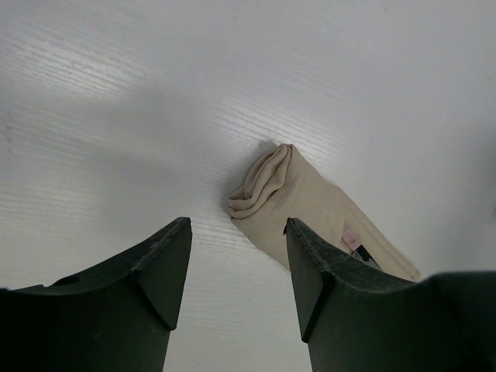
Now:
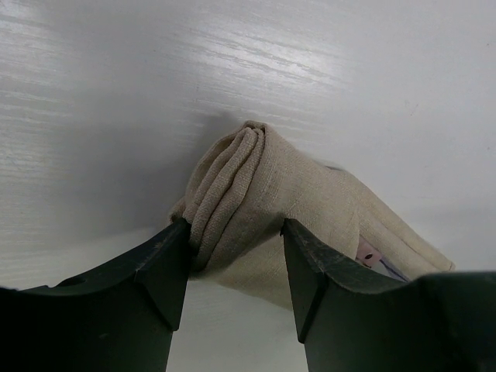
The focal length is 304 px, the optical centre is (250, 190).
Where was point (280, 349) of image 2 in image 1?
[280, 314]
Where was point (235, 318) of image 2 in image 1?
[253, 273]
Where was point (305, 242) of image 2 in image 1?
on the gripper
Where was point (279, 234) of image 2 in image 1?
moved
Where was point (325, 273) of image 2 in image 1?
on the gripper
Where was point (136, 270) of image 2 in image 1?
on the gripper
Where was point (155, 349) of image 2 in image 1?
on the gripper
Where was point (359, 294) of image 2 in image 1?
on the gripper
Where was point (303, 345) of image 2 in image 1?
on the gripper
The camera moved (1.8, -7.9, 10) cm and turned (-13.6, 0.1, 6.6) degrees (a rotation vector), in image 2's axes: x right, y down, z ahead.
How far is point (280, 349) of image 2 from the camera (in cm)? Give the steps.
Match in image 1: (280, 314)
Lens distortion: small
Corrected for the turn = (280, 314) rotated by (13.6, -0.1, -6.6) degrees = (287, 232)
Parallax in y = 232 - 349 = -117 px
Pixels from centre = 232 - 190 = 42 px
Depth = (focal length · move down - pixels from centre · move ahead) / parallax = (304 · (-7.9) - 42 · 10) / (-117) = (-2401.6 - 420) / (-117) = -2821.6 / (-117) = 24.1 cm
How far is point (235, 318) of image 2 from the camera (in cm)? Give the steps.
Match in image 1: (253, 273)
Lens distortion: small
Corrected for the turn = (253, 273) rotated by (13.6, -0.1, -6.6) degrees = (257, 198)
Parallax in y = 198 - 318 = -120 px
Pixels from centre = 198 - 190 = 8 px
Depth = (focal length · move down - pixels from centre · move ahead) / parallax = (304 · (-7.9) - 8 · 10) / (-120) = (-2401.6 - 80) / (-120) = -2481.6 / (-120) = 20.7 cm
